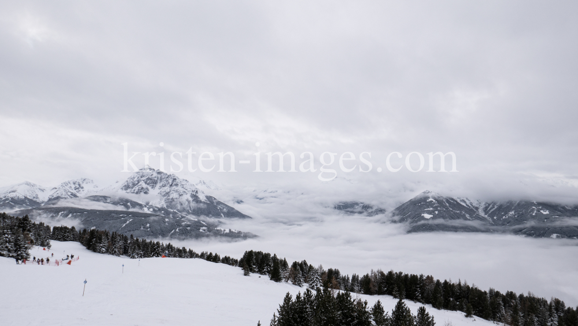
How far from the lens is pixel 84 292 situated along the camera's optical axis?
32281 mm

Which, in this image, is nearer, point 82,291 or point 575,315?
point 82,291

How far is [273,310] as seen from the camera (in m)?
39.4

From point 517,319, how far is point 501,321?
7.39 meters

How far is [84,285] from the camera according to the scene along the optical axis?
1383 inches

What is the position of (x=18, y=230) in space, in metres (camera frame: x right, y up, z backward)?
(-70.88, -17.66, -64.25)

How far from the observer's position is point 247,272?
7869 cm

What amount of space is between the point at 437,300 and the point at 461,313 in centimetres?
858

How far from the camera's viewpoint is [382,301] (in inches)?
2810

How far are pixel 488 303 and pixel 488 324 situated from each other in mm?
18671

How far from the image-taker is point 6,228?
65562mm

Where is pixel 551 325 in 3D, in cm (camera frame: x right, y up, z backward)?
(7999, -4948, -7475)

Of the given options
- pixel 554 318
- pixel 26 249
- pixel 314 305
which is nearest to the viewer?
pixel 314 305

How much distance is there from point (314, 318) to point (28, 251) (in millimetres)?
82508

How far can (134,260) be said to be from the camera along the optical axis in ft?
260

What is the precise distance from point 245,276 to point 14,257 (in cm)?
5549

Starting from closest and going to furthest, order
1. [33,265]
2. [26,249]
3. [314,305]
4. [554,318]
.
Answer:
1. [314,305]
2. [33,265]
3. [26,249]
4. [554,318]

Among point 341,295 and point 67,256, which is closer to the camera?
point 341,295

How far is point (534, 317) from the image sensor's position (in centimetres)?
7538

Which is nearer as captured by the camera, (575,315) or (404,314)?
(404,314)

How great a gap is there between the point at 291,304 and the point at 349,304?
23.7 feet

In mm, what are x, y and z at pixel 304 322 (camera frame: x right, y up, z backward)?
(1714, -17881, -27406)

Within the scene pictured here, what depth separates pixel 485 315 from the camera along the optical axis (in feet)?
254
